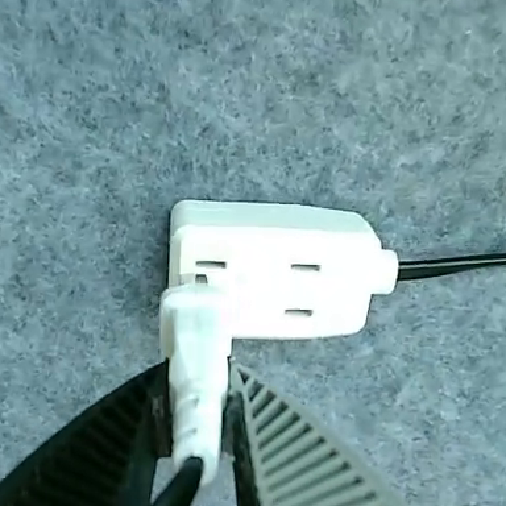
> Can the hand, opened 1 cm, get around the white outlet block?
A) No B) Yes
A
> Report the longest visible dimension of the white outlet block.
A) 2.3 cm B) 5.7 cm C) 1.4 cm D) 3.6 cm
B
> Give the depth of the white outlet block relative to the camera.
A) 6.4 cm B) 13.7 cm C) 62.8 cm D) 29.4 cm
B
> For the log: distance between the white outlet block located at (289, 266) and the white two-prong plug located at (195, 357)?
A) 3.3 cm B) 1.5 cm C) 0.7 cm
A
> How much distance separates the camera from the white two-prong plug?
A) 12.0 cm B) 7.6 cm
A
